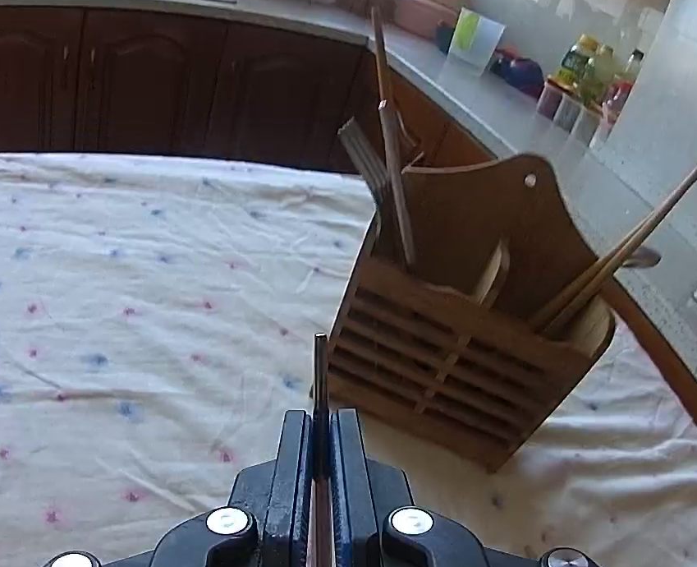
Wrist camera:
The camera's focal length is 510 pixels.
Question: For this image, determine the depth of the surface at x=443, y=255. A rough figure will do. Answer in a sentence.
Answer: The distance between the camera and the surface at x=443, y=255 comes out to 31cm.

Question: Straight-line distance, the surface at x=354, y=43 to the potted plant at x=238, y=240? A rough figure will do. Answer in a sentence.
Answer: The camera can't see the potted plant from here.

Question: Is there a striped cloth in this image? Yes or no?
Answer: no

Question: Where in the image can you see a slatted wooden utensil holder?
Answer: x=463, y=364

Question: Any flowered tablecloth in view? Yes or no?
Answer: yes

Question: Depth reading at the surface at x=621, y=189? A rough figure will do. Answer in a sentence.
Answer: The estimated depth of the surface at x=621, y=189 from the camera is 84cm.

